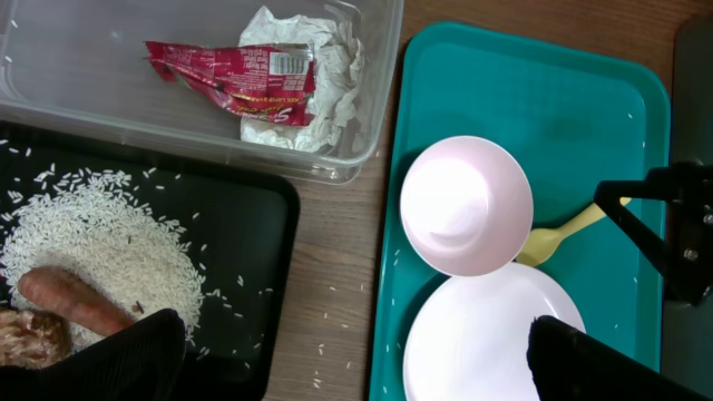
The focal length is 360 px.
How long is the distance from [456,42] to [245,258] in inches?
11.54

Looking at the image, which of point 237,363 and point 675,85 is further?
point 675,85

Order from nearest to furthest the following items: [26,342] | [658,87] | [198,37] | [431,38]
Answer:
[26,342]
[198,37]
[431,38]
[658,87]

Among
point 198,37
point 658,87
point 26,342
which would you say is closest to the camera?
point 26,342

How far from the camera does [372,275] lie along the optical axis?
1.109 feet

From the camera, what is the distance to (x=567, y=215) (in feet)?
1.237

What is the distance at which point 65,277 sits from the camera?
0.282m

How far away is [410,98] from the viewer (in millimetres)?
353

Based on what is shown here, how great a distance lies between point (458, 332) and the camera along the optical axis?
34.3 centimetres

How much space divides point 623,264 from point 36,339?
538 millimetres

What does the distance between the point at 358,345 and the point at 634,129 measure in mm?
381

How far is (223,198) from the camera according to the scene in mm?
316

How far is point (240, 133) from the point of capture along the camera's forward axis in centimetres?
31.9

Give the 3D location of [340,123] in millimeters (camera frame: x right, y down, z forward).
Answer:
(-15, -65, 300)

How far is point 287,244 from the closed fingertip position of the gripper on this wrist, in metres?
0.236

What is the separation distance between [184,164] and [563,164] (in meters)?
0.372

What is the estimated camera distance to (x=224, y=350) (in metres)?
0.308

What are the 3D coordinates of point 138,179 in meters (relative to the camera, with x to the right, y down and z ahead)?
(-0.185, -0.019, 0.303)

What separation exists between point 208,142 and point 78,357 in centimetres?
17.8

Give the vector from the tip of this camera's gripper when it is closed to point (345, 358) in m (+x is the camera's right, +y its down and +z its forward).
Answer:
(-0.010, 0.108, 0.233)

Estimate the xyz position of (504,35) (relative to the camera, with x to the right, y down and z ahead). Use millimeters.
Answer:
(148, -169, 363)

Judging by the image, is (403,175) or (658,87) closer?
(403,175)

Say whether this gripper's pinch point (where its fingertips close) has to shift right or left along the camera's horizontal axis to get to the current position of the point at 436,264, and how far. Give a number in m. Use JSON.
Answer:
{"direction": "right", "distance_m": 0.067}

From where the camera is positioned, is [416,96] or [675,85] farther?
[675,85]

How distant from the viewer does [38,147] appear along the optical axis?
29.1 centimetres

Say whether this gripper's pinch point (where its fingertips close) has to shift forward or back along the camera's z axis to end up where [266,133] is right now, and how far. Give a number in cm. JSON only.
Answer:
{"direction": "forward", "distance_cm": 19.9}

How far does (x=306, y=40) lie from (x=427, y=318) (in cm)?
26.2
